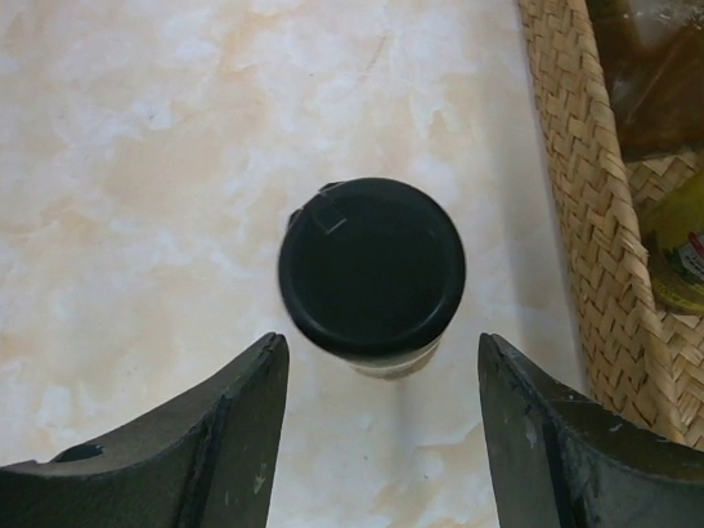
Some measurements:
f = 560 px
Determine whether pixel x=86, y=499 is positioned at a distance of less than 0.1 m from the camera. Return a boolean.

true

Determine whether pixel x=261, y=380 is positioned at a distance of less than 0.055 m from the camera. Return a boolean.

false

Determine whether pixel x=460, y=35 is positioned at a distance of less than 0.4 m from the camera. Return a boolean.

true

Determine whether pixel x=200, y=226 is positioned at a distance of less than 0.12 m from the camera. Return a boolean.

false

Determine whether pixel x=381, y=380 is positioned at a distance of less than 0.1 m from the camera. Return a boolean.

false

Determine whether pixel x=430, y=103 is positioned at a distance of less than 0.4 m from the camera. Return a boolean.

true

